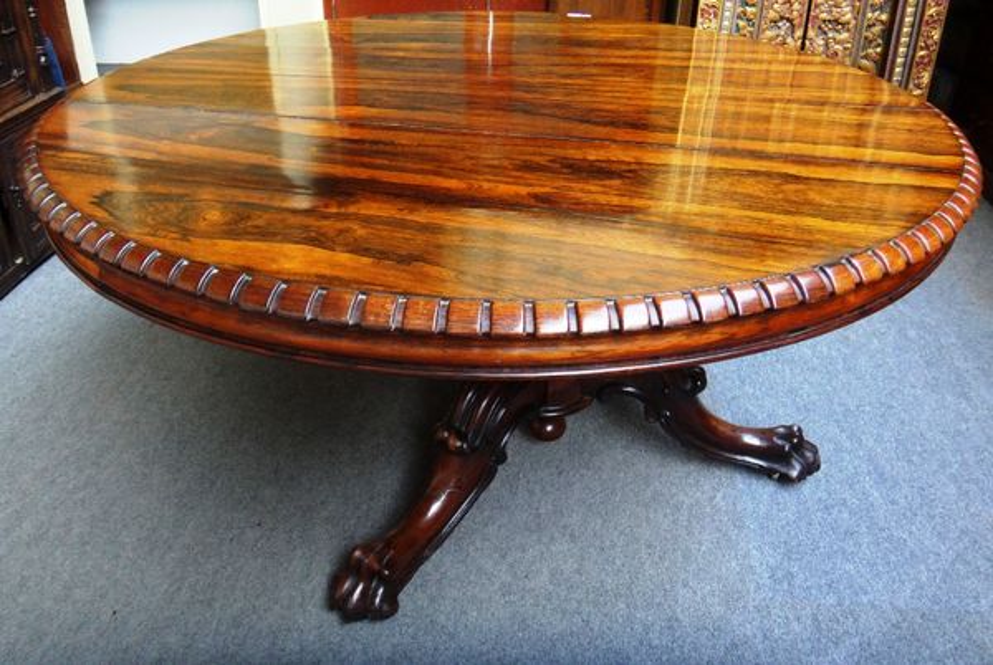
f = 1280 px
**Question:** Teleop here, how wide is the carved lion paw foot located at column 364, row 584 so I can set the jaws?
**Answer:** I'd say 0.11 m.

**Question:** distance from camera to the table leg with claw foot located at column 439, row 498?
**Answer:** 2.18 m.

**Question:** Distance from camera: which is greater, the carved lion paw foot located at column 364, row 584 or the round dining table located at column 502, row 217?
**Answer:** I think the carved lion paw foot.

